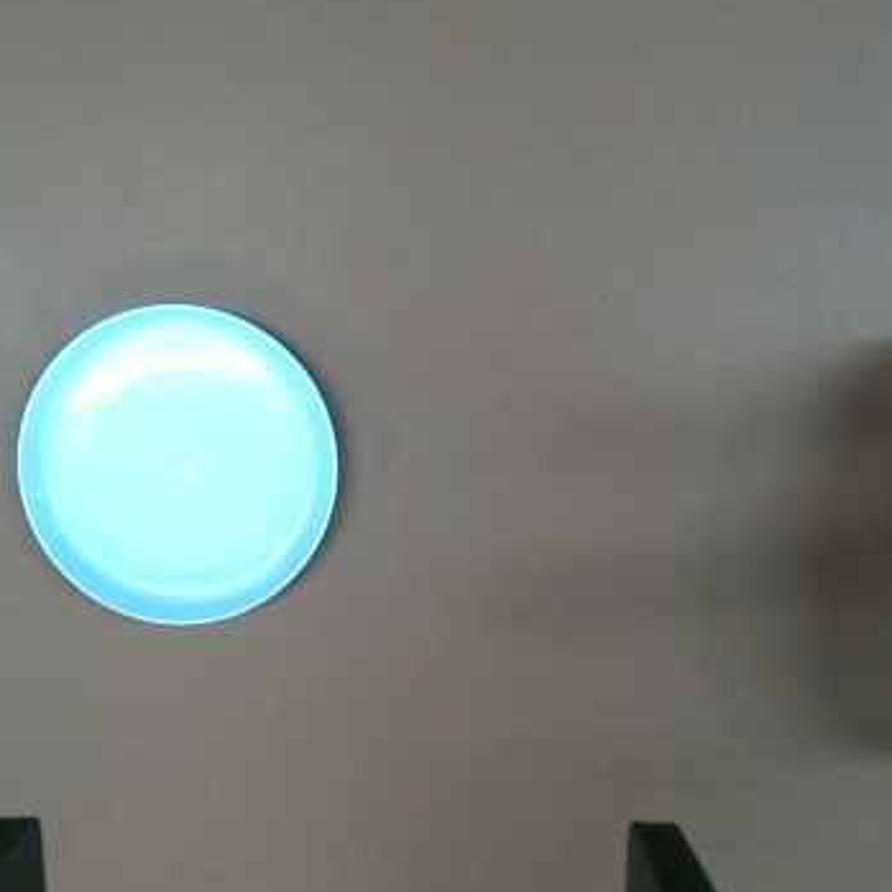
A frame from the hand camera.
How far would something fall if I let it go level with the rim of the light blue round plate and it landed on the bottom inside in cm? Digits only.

1.2

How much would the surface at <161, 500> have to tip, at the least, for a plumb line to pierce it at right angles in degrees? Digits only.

1

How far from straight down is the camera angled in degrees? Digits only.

5

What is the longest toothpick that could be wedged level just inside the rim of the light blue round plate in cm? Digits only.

17.4

